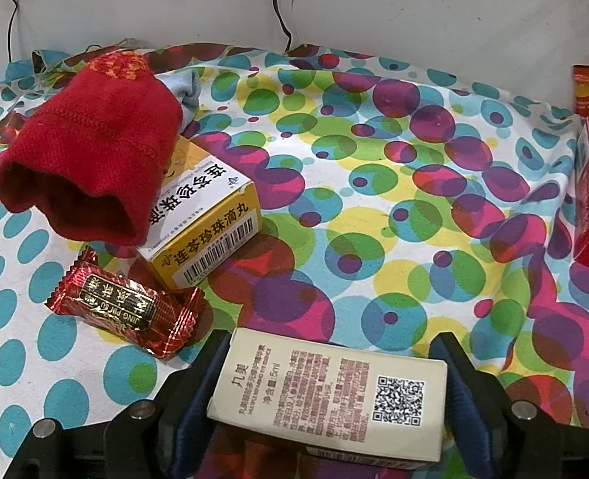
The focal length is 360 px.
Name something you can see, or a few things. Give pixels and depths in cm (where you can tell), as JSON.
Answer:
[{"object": "red foil sweet", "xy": [124, 306]}, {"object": "yellow medicine box", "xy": [212, 224]}, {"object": "white box", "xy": [329, 394], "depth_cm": 8.6}]

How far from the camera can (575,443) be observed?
0.184 ft

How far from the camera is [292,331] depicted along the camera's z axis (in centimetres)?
14.0

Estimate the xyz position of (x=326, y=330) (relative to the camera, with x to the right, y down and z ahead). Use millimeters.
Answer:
(12, 36, 139)

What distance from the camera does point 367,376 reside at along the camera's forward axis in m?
0.088

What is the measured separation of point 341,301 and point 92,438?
107 mm

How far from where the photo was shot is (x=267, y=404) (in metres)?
0.085

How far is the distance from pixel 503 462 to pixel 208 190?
0.448 ft

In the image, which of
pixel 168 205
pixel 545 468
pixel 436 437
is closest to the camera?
pixel 545 468

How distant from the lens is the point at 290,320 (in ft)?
0.468

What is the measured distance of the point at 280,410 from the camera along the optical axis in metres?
0.084

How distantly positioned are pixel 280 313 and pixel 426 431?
80 millimetres

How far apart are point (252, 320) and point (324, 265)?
0.130 feet

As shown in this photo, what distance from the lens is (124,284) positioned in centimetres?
13.7

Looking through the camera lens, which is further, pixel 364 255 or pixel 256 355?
pixel 364 255

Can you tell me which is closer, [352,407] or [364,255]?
[352,407]

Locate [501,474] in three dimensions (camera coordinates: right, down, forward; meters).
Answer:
(0.042, 0.050, 0.055)

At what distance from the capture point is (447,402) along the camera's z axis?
0.087 metres
